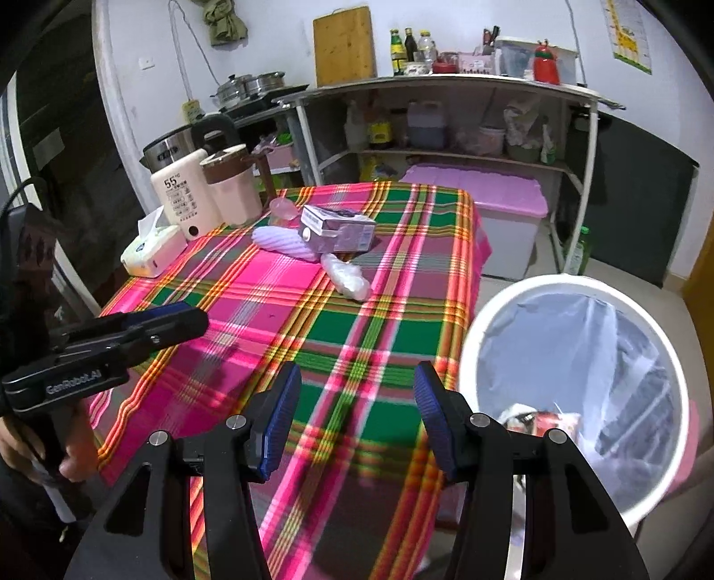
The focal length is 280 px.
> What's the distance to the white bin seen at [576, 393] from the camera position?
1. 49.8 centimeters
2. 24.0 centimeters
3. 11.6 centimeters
2
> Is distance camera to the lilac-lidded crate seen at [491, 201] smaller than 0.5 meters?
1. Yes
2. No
2
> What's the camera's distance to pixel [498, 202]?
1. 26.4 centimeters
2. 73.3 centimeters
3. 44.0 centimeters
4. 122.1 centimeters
2
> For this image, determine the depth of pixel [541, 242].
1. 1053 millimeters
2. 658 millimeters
1
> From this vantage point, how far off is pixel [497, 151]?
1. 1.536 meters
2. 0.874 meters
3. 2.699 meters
2
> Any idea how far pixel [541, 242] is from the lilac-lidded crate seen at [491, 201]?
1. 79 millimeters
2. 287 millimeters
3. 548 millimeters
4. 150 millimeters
3
